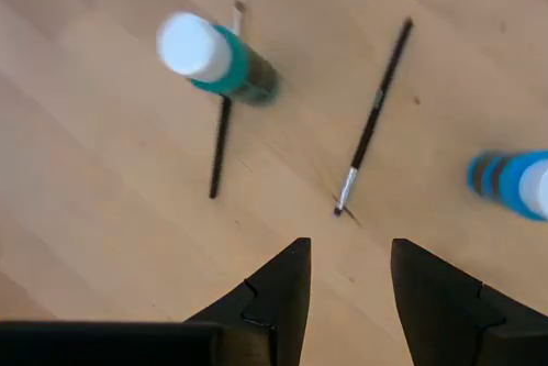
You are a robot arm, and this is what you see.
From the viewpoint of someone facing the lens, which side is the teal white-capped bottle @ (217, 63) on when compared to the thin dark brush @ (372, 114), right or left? Right.
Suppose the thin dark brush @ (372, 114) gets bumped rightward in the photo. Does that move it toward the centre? No.
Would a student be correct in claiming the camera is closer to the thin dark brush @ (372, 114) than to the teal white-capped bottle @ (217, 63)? No.
